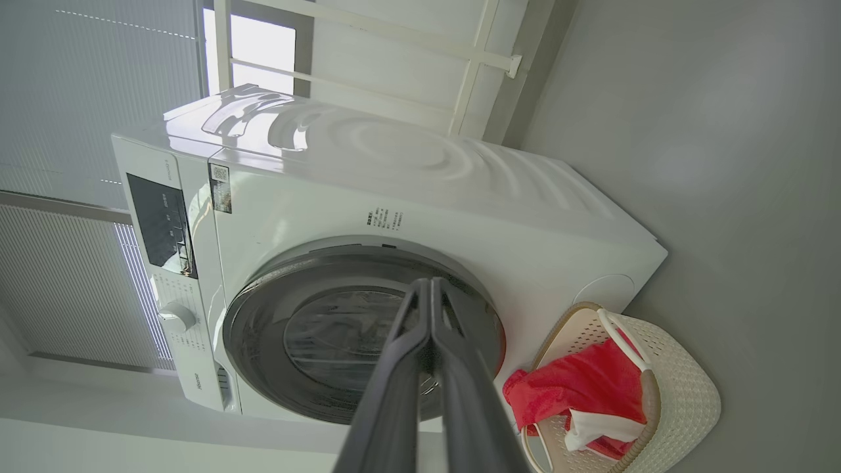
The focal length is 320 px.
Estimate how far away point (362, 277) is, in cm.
45.4
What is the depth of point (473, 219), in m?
0.461
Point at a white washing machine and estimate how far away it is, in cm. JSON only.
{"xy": [307, 202], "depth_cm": 44.1}
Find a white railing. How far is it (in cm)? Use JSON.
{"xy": [433, 41], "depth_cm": 118.0}
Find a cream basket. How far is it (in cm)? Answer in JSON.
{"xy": [681, 401], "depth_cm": 38.3}
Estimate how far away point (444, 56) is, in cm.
122.0
